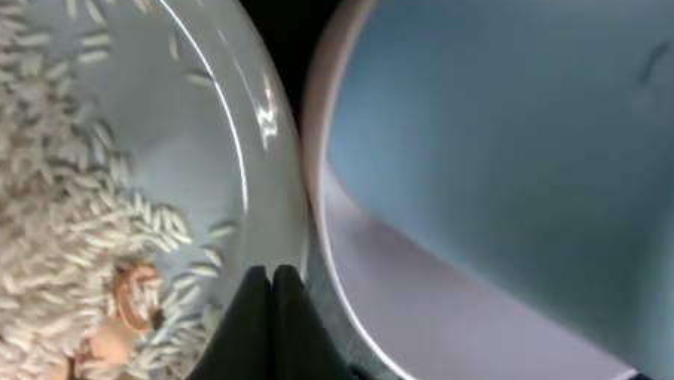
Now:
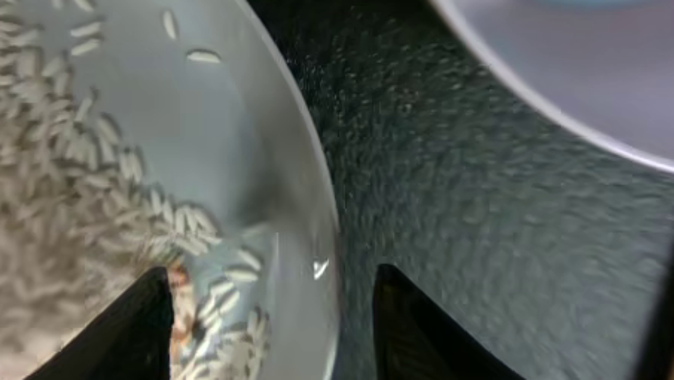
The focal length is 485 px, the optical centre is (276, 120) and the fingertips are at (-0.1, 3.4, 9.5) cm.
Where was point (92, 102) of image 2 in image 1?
[92, 107]
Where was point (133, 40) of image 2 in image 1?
[138, 56]
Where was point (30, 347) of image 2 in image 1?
[12, 337]
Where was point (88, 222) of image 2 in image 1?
[75, 219]
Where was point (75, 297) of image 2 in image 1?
[56, 289]
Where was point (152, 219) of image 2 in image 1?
[132, 219]
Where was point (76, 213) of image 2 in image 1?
[65, 211]
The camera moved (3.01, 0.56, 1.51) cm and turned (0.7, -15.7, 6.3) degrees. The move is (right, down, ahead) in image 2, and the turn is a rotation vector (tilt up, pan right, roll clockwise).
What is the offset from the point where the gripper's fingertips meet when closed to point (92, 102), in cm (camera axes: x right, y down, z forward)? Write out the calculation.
In image 1: (92, 107)
Lens distortion: small
With the camera's turn undone = (92, 107) rotated by (-0.7, 15.7, -6.3) degrees = (233, 126)
Shift in x = 233 - 92 = 141 px
Pixels from centre = 233 - 276 = -43 px
Depth = (focal length · move right - pixels from centre · move ahead) / shift = (485 · 3.01 - (-43) · 1.51) / 141 = (1459.85 - (-64.93)) / 141 = 1524.78 / 141 = 10.8 cm
Right of the camera = (x - centre x) · depth / focal length = (92 - 276) · 10.8 / 485 = -4.1 cm
Down from the camera = (y - centre y) · depth / focal length = (102 - 120) · 10.8 / 485 = -0.4 cm
From the fingertips = (right, down, depth) - fingertips = (-4.1, -0.4, 10.8) - (-0.1, 3.4, 9.5) = (-4.0, -3.8, 1.3) cm
Between the fingers? no
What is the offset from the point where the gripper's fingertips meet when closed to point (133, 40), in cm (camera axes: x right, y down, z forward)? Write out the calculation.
In image 1: (138, 56)
Lens distortion: small
With the camera's turn undone = (138, 56) rotated by (-0.7, 15.7, -6.3) degrees = (269, 72)
Shift in x = 269 - 133 = 136 px
Pixels from centre = 269 - 276 = -7 px
Depth = (focal length · move right - pixels from centre · move ahead) / shift = (485 · 3.01 - (-7) · 1.51) / 136 = (1459.85 - (-10.57)) / 136 = 1470.42 / 136 = 10.8 cm
Right of the camera = (x - centre x) · depth / focal length = (133 - 276) · 10.8 / 485 = -3.2 cm
Down from the camera = (y - centre y) · depth / focal length = (40 - 120) · 10.8 / 485 = -1.8 cm
From the fingertips = (right, down, depth) - fingertips = (-3.2, -1.8, 10.8) - (-0.1, 3.4, 9.5) = (-3.1, -5.2, 1.3) cm
Between the fingers? no
